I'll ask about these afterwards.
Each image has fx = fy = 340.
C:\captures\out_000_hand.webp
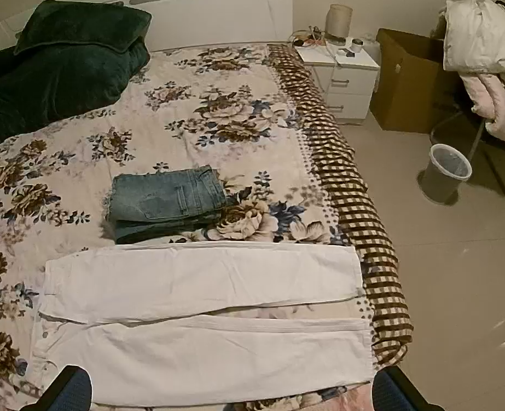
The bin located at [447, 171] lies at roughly 1.115 metres from the camera.
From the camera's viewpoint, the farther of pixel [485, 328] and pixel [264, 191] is pixel [485, 328].
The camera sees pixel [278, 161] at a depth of 0.729 metres.
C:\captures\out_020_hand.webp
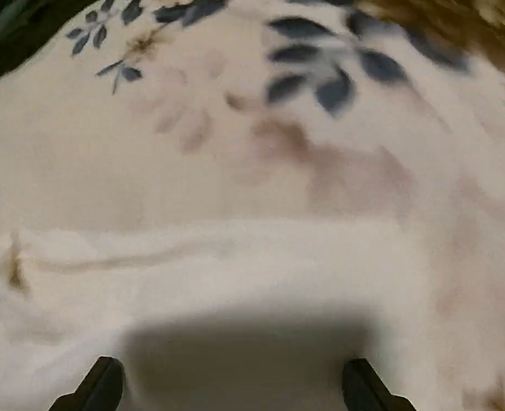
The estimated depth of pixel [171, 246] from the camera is 0.139 metres.
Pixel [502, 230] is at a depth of 0.107 metres.
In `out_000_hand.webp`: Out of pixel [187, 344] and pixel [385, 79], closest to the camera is pixel [187, 344].
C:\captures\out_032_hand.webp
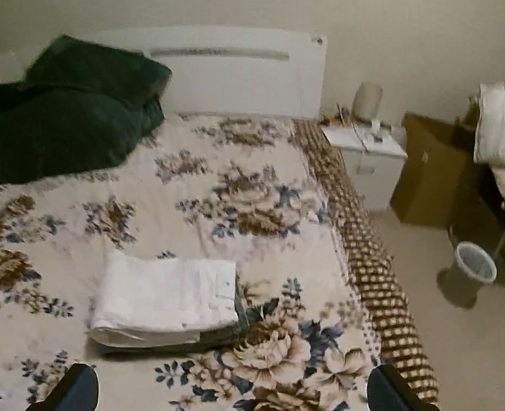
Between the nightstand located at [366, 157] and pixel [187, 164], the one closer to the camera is pixel [187, 164].
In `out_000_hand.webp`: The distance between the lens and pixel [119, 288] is 0.525 metres.
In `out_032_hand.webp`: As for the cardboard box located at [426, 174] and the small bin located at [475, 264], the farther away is the cardboard box.
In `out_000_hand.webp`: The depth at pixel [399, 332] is 0.496 metres.
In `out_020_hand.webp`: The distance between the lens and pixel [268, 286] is 0.125 metres.
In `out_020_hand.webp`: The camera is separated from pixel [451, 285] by 0.108 metres.
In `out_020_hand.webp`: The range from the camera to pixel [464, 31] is 0.138 metres.
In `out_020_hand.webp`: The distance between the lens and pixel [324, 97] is 0.141 metres.
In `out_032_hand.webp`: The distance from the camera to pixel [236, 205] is 0.719 metres.
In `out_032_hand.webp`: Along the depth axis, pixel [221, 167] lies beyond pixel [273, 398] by 0.456 metres.
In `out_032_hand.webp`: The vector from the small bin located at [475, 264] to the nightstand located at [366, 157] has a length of 0.536 metres.
